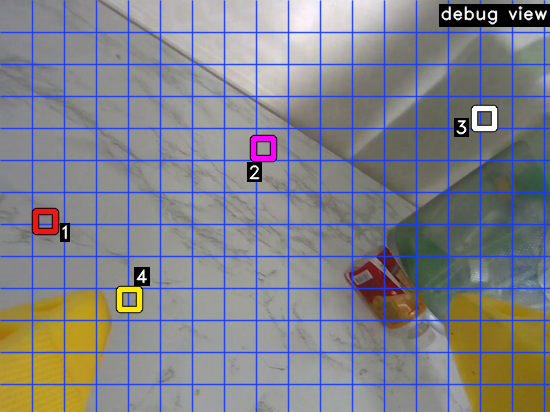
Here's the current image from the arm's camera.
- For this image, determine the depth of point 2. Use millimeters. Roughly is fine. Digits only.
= 490
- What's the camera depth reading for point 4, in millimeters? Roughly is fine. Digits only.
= 254
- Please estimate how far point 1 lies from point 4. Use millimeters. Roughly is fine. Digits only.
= 85
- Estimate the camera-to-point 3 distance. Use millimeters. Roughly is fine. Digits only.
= 602
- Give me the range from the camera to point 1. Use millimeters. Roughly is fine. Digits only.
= 247
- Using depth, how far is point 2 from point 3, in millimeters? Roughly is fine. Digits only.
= 418
